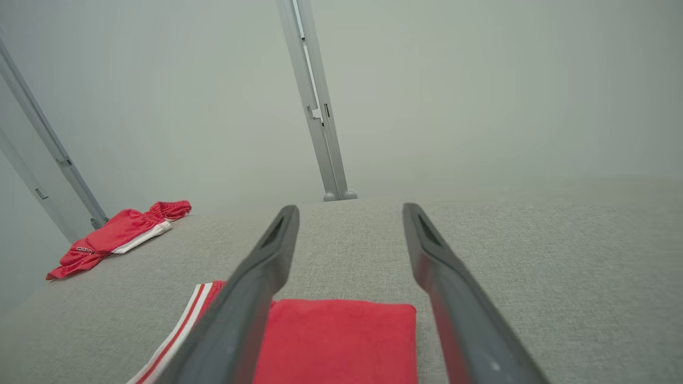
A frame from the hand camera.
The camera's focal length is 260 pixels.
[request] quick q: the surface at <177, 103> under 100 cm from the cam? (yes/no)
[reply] Yes.
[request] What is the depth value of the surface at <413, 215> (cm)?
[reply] 9.8 cm.
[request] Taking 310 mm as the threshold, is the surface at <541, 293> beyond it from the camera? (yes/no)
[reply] No.
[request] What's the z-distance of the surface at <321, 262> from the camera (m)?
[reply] 0.323 m.
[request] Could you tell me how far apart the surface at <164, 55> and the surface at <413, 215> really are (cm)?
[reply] 90.5 cm.
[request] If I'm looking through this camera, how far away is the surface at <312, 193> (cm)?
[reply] 83.3 cm.
